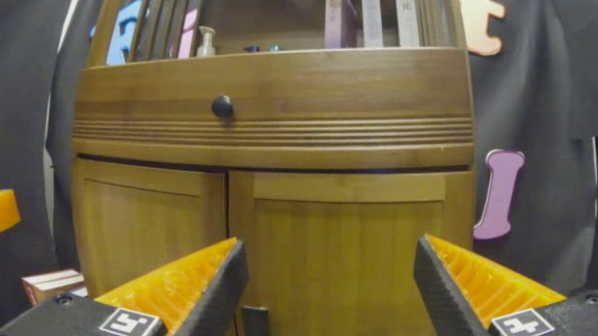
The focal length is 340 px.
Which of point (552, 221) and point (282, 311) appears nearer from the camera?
point (282, 311)

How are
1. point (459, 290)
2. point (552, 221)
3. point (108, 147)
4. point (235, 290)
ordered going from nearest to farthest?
point (459, 290), point (235, 290), point (108, 147), point (552, 221)

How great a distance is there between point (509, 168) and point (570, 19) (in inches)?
24.39

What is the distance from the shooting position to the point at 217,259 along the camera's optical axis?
14.1 centimetres

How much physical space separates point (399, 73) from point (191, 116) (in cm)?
24.8

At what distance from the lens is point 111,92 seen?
0.406m

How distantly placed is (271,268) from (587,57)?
103.3 cm

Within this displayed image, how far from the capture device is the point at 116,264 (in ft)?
1.354

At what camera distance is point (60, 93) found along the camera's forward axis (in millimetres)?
933

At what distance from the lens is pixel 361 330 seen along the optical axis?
13.91 inches

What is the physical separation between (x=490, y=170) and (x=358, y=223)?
72.5 cm

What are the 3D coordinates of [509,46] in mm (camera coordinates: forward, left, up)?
(847, -677, 421)

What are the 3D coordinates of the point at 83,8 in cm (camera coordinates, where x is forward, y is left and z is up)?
(93.5, 85.1, 62.6)

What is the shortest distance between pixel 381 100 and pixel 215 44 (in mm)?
577

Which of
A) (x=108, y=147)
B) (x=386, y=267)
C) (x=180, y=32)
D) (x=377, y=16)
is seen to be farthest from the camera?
(x=180, y=32)

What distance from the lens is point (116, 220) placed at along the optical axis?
407 millimetres

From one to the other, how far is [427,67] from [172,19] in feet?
2.054

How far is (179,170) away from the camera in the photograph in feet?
1.272

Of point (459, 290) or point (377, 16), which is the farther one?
point (377, 16)

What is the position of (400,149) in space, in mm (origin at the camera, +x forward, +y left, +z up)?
(333, -104, 19)

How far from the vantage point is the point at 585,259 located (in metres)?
0.740

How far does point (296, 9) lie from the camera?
71.9cm

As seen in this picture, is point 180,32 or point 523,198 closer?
point 180,32
